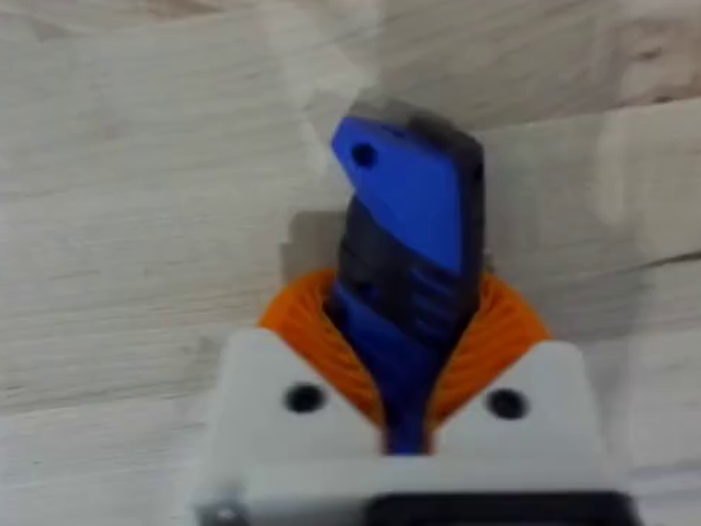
The image puts point column 102, row 180 at a depth of 19.4 centimeters.
Comparing point column 145, row 357 with point column 671, row 50, the nearer to the camera is point column 671, row 50.
Between point column 154, row 490 and point column 671, row 50, the distance is 28.5 centimeters.
From point column 644, row 482 to point column 102, row 180 it is 27.8 centimeters.
